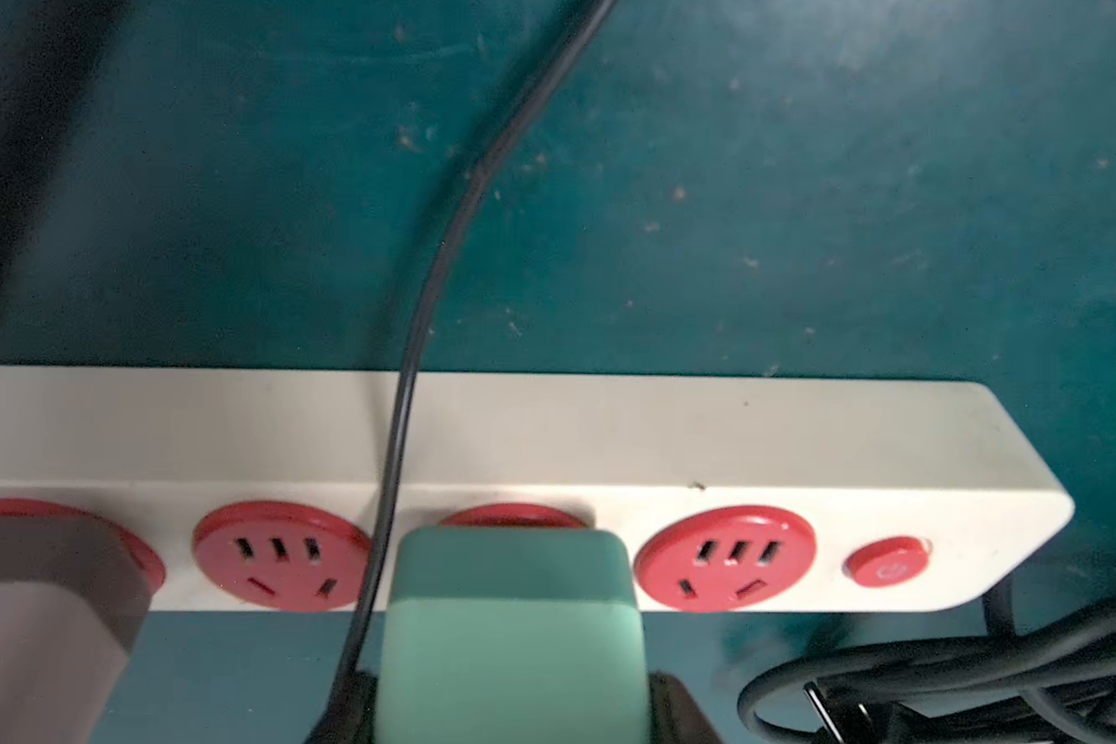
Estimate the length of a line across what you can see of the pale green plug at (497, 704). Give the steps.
Actual size ≈ 3.9 cm
Opposite edges: (376, 697), (651, 715)
Size in the image = √((651 - 376)² + (715 - 697)²) = 276 px
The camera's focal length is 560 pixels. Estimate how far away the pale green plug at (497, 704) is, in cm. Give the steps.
Depth = focal length · actual size / size in the image = 560 · 3.9 / 276 = 7.9 cm
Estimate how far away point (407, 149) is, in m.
0.078
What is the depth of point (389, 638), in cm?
8.3
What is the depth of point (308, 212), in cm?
8.4
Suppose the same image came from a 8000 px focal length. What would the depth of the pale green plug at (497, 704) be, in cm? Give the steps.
Depth = focal length · actual size / size in the image = 8000 · 3.9 / 276 = 113.0 cm
